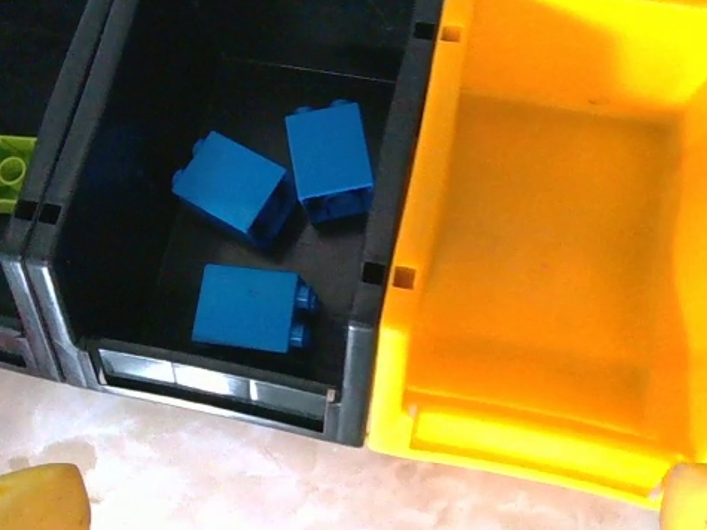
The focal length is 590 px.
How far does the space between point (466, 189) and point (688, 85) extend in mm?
101

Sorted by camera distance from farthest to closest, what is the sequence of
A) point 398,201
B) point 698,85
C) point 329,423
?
point 698,85 → point 329,423 → point 398,201

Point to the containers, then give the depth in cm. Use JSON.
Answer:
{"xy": [402, 103], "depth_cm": 19.9}

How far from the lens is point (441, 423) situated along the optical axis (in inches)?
8.06

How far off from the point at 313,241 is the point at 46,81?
0.166 meters

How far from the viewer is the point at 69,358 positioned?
0.727 feet

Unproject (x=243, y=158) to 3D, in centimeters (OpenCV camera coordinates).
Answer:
(-4.6, -4.4, 24.7)

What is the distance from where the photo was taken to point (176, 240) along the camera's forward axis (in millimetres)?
275

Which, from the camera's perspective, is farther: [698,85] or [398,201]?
[698,85]

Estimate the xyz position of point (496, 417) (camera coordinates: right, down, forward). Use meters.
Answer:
(0.050, 0.053, 0.202)

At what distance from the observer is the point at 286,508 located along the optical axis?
245mm

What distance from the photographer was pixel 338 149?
9.62 inches

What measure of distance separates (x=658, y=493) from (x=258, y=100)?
0.241 m

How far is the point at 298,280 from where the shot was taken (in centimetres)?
23.5

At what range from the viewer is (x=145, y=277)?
25.9cm

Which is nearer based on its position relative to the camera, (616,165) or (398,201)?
(398,201)

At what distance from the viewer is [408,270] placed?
185 millimetres

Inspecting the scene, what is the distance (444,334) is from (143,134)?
0.149 metres
